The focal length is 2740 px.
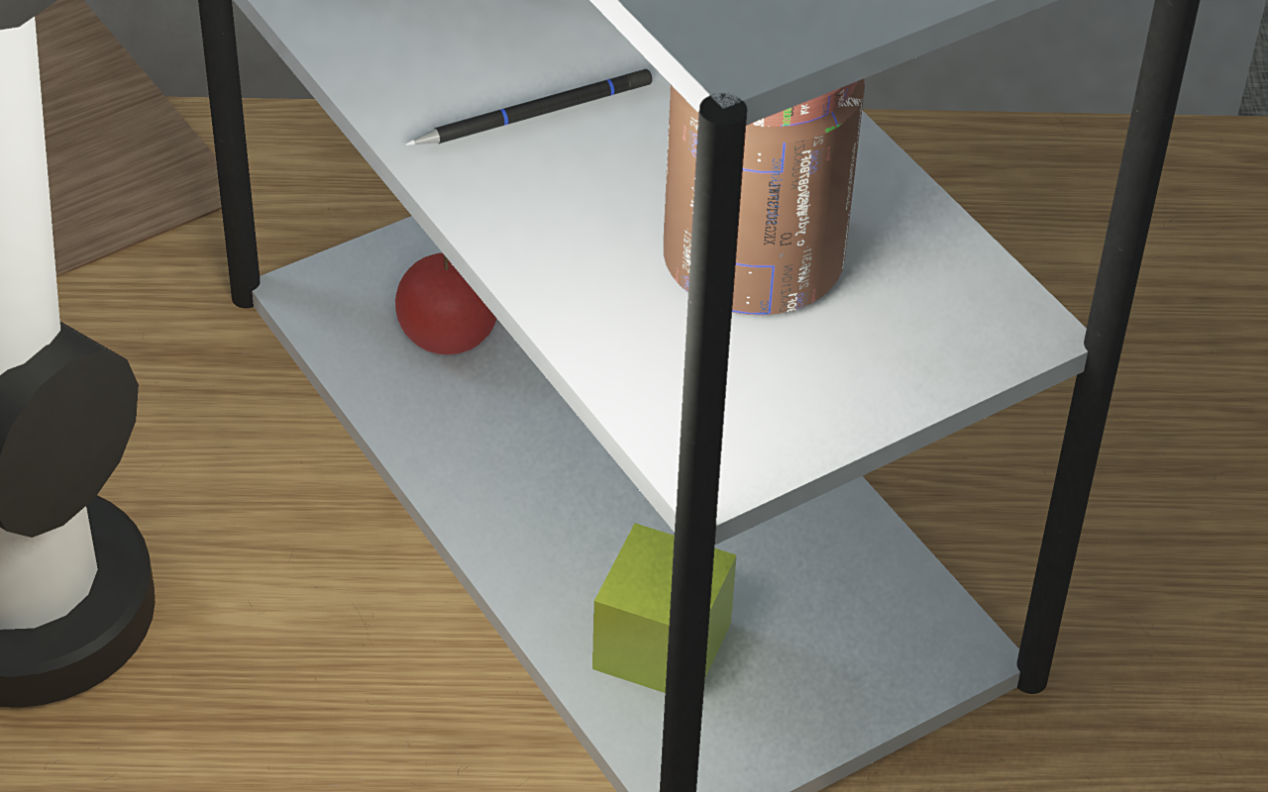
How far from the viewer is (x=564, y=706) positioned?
1.471m

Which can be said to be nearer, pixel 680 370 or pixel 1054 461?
pixel 680 370

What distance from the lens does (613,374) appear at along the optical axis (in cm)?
129.3

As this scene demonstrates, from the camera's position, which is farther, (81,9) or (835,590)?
(81,9)

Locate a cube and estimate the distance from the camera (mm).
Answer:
[646, 609], 1442 mm

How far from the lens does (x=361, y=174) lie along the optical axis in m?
1.777

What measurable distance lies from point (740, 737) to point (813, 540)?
14.6cm

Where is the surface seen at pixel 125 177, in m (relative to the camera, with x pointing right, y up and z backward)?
(-0.328, 0.141, -1.766)

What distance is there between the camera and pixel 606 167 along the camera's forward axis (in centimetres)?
139.3

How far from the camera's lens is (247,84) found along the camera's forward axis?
2.236 meters

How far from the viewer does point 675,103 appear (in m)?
1.259

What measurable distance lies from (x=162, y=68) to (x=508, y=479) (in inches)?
30.69

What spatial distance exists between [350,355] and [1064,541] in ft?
1.539

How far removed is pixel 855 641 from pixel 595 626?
5.91 inches

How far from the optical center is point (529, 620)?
1.510 metres

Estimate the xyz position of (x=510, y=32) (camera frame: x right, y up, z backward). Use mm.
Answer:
(-66, 195, -1466)

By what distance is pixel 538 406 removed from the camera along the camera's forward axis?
1.621 meters

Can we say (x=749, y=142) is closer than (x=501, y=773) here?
Yes
